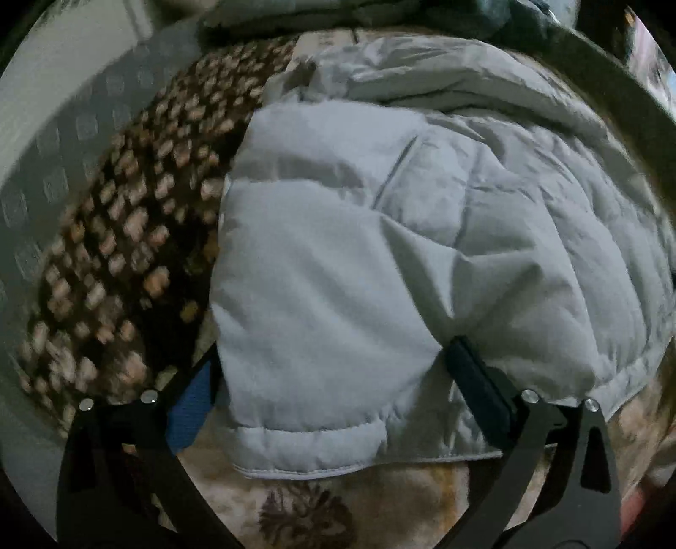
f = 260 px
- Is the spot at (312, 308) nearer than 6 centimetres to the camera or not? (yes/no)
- No
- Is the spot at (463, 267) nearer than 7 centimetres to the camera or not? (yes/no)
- No
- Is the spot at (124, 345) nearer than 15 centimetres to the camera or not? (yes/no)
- No
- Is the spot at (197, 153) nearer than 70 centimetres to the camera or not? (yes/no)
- Yes
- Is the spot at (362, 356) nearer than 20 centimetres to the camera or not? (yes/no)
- Yes
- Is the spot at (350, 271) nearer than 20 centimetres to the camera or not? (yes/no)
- Yes
